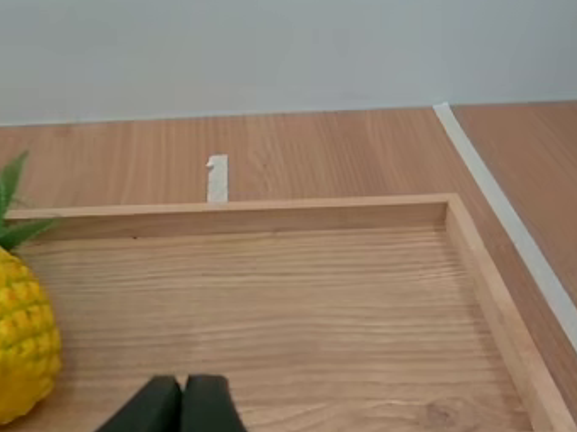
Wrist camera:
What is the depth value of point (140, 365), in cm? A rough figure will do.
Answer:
~28 centimeters
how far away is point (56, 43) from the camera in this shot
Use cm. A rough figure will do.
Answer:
~45 centimeters
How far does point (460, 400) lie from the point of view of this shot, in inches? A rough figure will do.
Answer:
~10 inches
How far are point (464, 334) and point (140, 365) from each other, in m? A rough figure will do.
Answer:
~0.14 meters
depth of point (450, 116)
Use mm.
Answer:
~484 millimeters
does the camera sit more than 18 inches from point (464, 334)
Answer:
No
